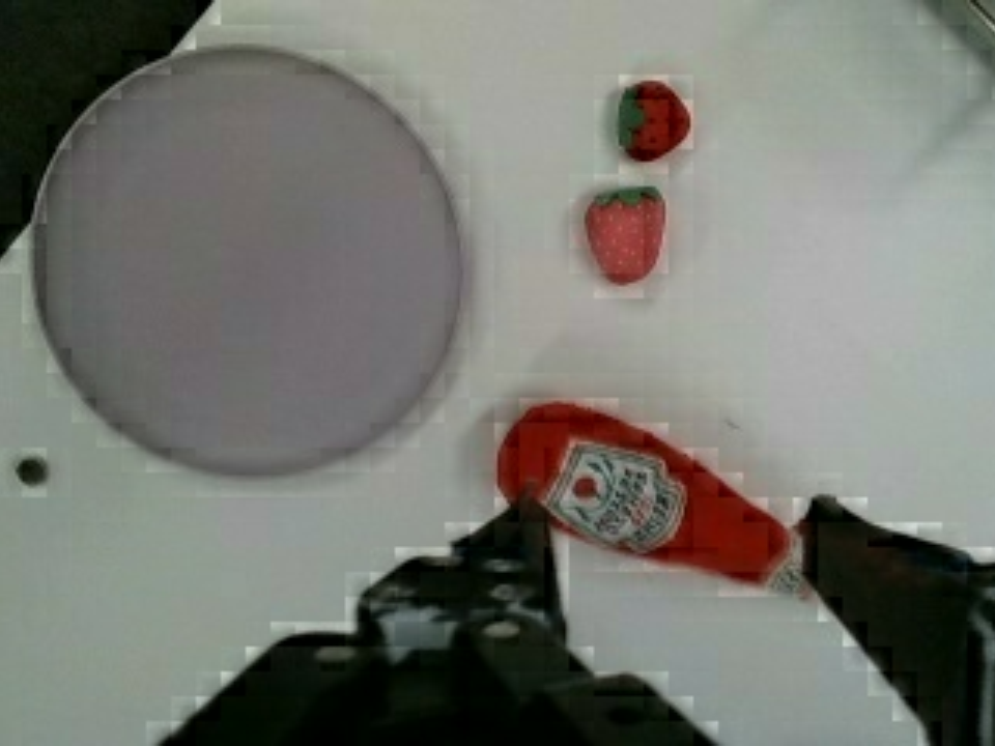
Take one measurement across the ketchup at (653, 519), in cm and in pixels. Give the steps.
Real size ≈ 6.2 cm
Edges: (638, 556), (683, 453)
Size in the image = √((683 - 638)² + (556 - 453)²) = 112 px
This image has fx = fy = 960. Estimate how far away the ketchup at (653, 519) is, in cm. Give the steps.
Distance = focal length × real size / size in the image = 960 × 6.2 / 112 = 53.1 cm
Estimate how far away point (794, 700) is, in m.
0.57
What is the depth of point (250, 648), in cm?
54.7
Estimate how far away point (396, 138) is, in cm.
53.3
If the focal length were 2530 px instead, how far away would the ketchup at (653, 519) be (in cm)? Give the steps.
Distance = focal length × real size / size in the image = 2530 × 6.2 / 112 = 140.1 cm
